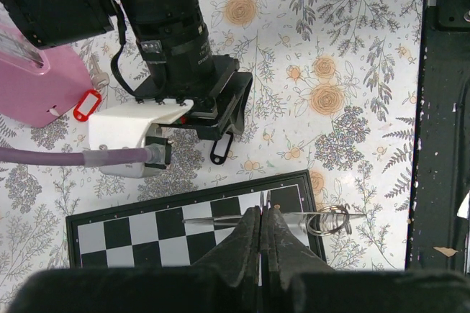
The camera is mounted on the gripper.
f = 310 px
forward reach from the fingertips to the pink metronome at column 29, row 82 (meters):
0.243
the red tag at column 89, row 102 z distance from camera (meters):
0.428
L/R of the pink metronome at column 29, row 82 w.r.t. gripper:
left
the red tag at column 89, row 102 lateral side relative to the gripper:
left
